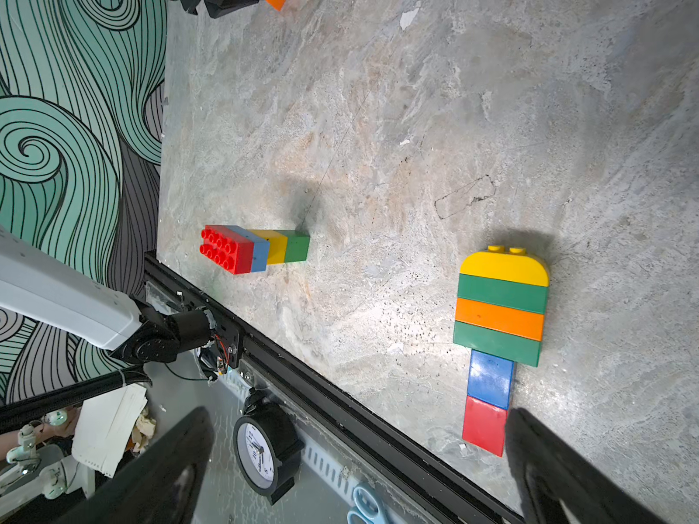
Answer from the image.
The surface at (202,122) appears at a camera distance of 0.53 metres.
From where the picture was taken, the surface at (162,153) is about 0.63 metres away.
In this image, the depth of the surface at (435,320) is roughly 0.30 metres.
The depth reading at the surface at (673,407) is 0.20 metres.
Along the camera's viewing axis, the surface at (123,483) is 0.07 metres out.
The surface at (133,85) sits 0.61 metres from the camera.
